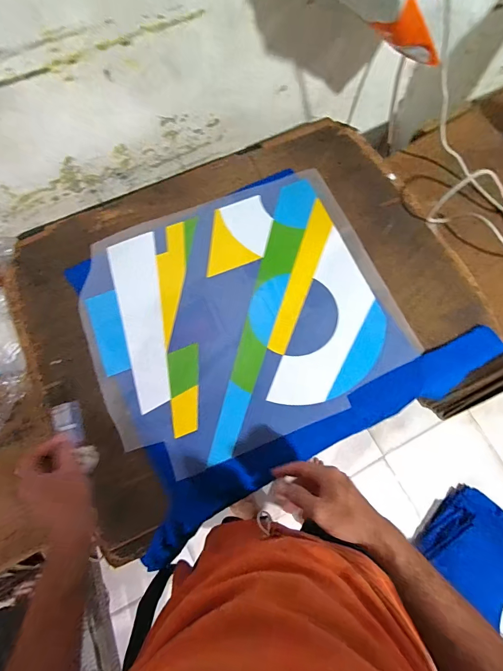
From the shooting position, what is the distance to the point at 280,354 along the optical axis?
608mm

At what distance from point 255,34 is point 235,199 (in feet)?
0.924

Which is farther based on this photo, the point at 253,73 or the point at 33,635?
the point at 253,73

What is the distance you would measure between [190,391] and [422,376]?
1.368ft

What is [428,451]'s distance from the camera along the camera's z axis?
134.8cm

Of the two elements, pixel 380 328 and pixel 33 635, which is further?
pixel 380 328

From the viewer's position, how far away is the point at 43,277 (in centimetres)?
64.2

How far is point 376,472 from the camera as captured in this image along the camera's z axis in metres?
1.316

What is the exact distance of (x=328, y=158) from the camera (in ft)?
2.416

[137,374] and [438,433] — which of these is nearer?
[137,374]

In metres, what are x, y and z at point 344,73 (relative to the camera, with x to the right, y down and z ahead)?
(0.211, -0.592, 0.767)

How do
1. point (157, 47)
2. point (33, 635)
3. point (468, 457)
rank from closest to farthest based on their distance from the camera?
point (33, 635) < point (157, 47) < point (468, 457)

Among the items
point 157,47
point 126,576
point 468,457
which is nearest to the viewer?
point 157,47

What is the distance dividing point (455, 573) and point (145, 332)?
1.290m

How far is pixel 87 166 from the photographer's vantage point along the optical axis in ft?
2.268

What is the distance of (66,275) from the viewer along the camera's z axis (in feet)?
2.122

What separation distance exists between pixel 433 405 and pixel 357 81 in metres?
1.132

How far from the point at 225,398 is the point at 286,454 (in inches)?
5.44

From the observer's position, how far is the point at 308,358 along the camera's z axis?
609mm

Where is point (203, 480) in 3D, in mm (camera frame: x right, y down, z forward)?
(-77, 233, 544)

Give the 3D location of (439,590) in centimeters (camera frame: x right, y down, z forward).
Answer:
(18.3, 24.8, 33.0)

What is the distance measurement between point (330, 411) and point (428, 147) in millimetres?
627

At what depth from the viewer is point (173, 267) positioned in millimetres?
664
